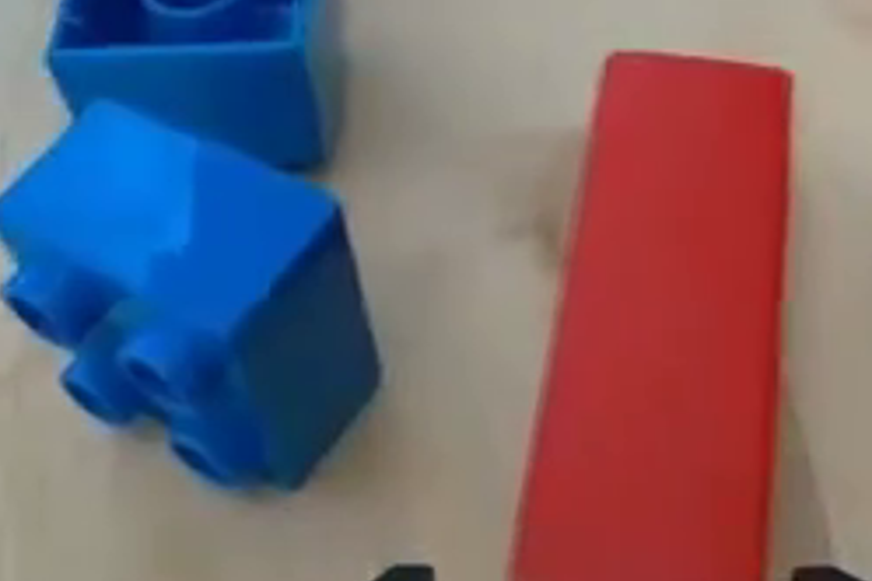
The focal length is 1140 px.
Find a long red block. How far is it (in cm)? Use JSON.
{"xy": [639, 568], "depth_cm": 10.9}
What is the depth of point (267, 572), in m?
0.13
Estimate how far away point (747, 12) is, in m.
0.17
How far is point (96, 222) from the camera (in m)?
0.11
